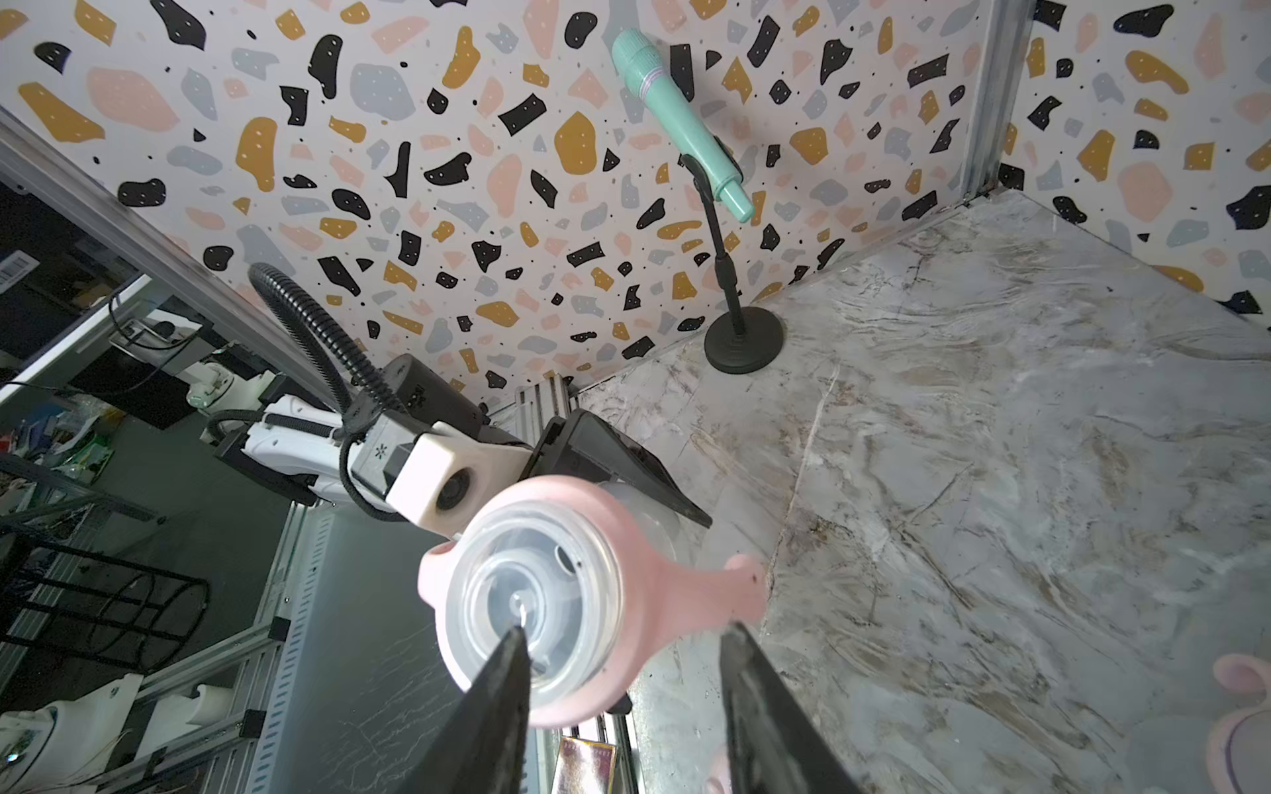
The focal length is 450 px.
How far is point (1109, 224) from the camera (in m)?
0.55
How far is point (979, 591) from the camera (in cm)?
40.0
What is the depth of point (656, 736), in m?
0.43
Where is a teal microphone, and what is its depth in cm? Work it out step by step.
Position in the image: (637, 61)
Opposite edges: (618, 34), (745, 221)
Size in the image = sqrt((745 - 618)**2 + (221 - 34)**2) = 226 px
Actual size ~ 23.6 cm
Depth = focal length * actual size / size in the image = 450 * 23.6 / 226 = 47.0 cm
